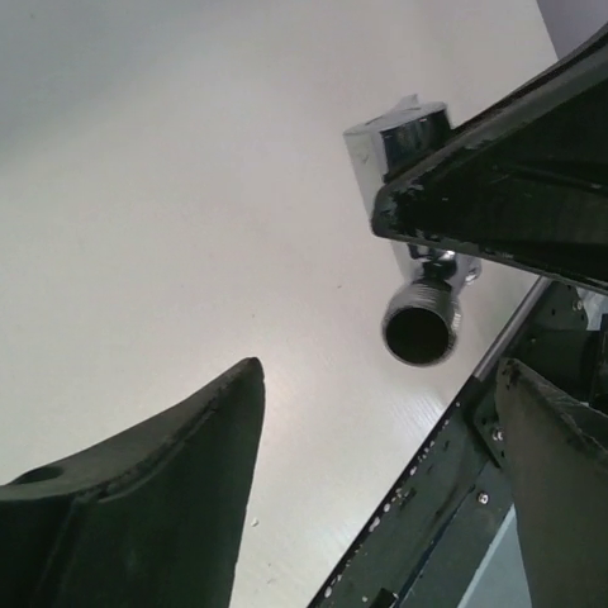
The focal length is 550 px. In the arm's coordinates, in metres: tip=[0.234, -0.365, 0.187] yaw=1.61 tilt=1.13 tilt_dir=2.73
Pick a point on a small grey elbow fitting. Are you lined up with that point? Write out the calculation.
Small grey elbow fitting: pixel (395, 138)
Spot straight below the gripper: (149, 359)
Error right in the picture ~ -0.008 m (measured parallel to the ground, though from here the point appears right of the landing spot)
Error up in the picture ~ 0.058 m
Picture right, in the arm's axes = (cos(yaw), sin(yaw)) = (cos(1.61), sin(1.61)) = (-0.039, 0.999)
Picture up, in the arm's axes = (-sin(yaw), cos(yaw)) = (-0.999, -0.039)
Move = error right * picture right + error up * picture up = -0.008 * (-0.039, 0.999) + 0.058 * (-0.999, -0.039) = (-0.058, -0.010) m
Target = tip + move = (0.234, -0.365) + (-0.058, -0.010) = (0.176, -0.375) m
Distance to move = sqrt((-0.058)**2 + (-0.010)**2) = 0.059 m
Lined up (within 0.02 m)? 0.059 >= 0.02, so no
